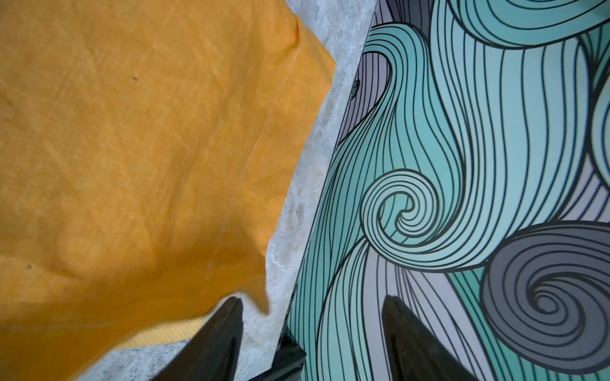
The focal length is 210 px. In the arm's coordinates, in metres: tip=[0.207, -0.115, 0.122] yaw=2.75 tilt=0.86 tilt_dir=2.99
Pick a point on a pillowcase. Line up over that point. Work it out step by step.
Pillowcase: at (132, 148)
Where the gripper would land: (199, 227)
Gap right in the picture ~ -0.032 m
Gap up in the picture ~ 0.060 m
Picture right, in the arm's axes = (cos(yaw), sin(yaw)) = (cos(2.75), sin(2.75)) = (-0.924, 0.382)
Picture up, in the arm's axes = (-sin(yaw), cos(yaw)) = (-0.382, -0.924)
Move = gap right * picture right + gap up * picture up = -0.032 * (-0.924, 0.382) + 0.060 * (-0.382, -0.924) = (0.007, -0.068) m
New position = tip + move = (0.207, -0.115) + (0.007, -0.068) = (0.214, -0.183) m
Distance to move = sqrt(0.007**2 + (-0.068)**2) = 0.068 m
Lined up already (within 0.02 m)? 0.068 >= 0.02, so no
